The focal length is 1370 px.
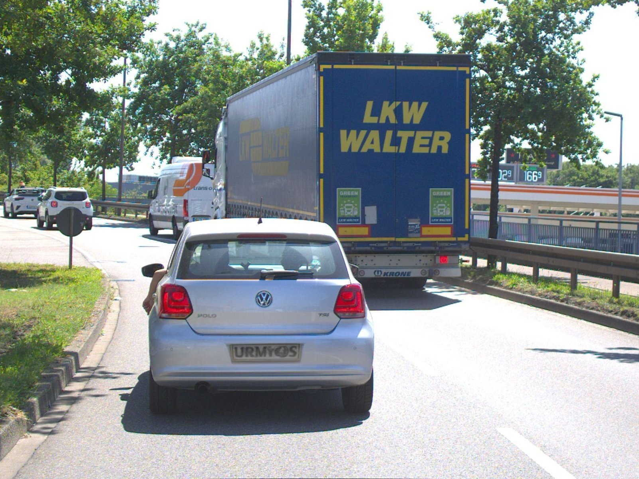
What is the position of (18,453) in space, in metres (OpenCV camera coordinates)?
(-1.87, 1.32, 8.49)

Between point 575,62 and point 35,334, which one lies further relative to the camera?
point 575,62

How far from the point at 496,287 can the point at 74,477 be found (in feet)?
56.3

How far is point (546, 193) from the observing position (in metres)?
73.2

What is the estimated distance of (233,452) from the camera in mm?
8569

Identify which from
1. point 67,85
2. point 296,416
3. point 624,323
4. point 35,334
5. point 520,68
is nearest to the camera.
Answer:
point 296,416

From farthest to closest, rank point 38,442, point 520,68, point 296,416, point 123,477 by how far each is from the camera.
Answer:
point 520,68, point 296,416, point 38,442, point 123,477

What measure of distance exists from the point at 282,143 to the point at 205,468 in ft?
63.8

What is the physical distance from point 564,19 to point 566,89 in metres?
2.13

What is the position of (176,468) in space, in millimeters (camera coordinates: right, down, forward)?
(-852, 1353, 8134)

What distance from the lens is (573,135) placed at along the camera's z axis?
1158 inches

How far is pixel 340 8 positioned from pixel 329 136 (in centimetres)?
1848

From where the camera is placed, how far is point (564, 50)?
28070 mm

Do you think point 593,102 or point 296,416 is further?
point 593,102

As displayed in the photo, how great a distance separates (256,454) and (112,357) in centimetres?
549

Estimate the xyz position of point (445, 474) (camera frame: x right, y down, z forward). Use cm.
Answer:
(72, 135, 788)

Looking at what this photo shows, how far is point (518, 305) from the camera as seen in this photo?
21.2 m

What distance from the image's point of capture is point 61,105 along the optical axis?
24431 millimetres

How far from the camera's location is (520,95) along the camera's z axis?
2778 cm

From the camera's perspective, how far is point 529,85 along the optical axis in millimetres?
27453

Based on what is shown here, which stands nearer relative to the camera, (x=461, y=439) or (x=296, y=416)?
(x=461, y=439)

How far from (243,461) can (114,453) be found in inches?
34.9

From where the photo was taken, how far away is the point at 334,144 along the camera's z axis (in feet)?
72.1
